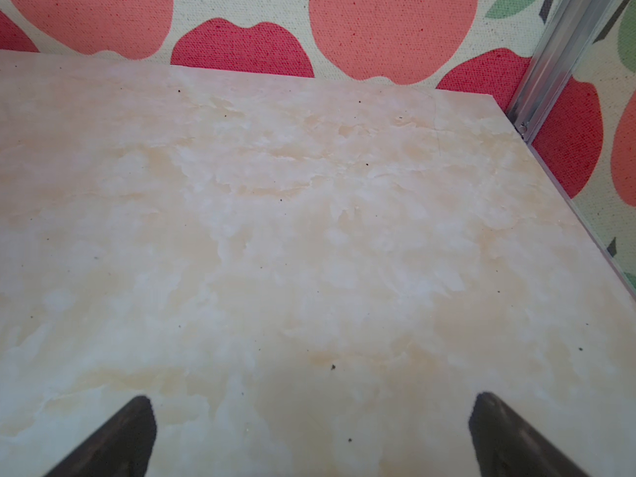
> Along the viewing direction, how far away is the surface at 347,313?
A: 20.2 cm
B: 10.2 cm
A
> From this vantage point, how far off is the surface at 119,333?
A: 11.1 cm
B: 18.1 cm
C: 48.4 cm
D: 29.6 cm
B
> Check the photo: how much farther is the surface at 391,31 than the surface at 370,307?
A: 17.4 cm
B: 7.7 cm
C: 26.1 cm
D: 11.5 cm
A
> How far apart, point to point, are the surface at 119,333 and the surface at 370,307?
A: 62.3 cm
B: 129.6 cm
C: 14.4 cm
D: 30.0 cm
C
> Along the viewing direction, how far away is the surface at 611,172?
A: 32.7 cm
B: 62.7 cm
A
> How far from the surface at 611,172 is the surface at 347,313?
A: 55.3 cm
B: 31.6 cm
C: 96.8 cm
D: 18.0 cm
B
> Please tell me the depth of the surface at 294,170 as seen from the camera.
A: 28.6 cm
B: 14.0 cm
A
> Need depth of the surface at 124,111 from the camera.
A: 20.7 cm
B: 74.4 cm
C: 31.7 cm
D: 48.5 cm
C
